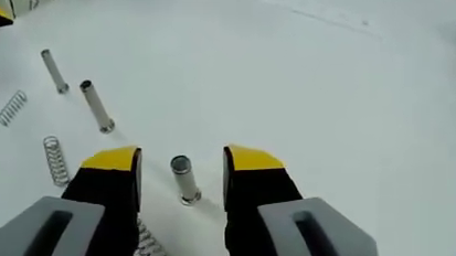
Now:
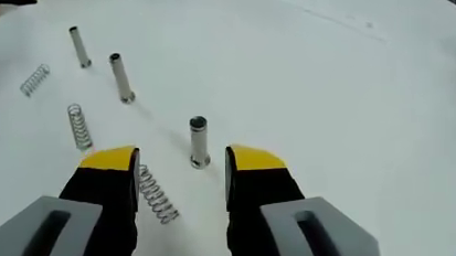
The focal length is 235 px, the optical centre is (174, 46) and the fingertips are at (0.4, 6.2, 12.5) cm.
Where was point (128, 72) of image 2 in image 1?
[102, 99]
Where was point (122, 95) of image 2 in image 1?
[100, 124]
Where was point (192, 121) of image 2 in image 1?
[174, 163]
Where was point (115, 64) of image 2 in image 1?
[87, 92]
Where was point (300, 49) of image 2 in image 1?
[293, 55]
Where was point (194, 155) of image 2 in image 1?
[182, 192]
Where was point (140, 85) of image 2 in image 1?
[120, 111]
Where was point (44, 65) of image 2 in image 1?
[21, 92]
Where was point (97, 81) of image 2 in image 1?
[74, 108]
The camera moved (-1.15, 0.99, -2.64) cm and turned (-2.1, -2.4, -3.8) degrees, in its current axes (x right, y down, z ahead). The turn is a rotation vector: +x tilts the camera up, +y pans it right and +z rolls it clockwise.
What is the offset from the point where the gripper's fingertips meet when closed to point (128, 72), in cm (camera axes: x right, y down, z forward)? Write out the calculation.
In image 1: (102, 99)
Lens distortion: too large to triangulate
Estimated depth ~ 28.4 cm
Right of the camera = (x - centre x) * depth / focal length = (128 - 174) * 28.4 / 235 = -5.6 cm
Down from the camera = (y - centre y) * depth / focal length = (72 - 46) * 28.4 / 235 = 3.1 cm
Offset = (right, down, depth) - fingertips = (-5.6, 3.1, 28.4) - (0.4, 6.2, 12.5) = (-6.0, -3.1, 15.9) cm
If I closed now, would that point be between the fingertips? no
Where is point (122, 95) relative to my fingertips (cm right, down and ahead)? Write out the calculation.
In image 1: (100, 124)
Lens distortion: too large to triangulate
Estimated depth ~ 23.8 cm
Right of the camera ~ -5.5 cm
Down from the camera ~ 5.1 cm
Offset = (right, down, depth) - fingertips = (-5.5, 5.1, 23.8) - (0.4, 6.2, 12.5) = (-5.9, -1.1, 11.3) cm
If I closed now, would that point be between the fingertips? no
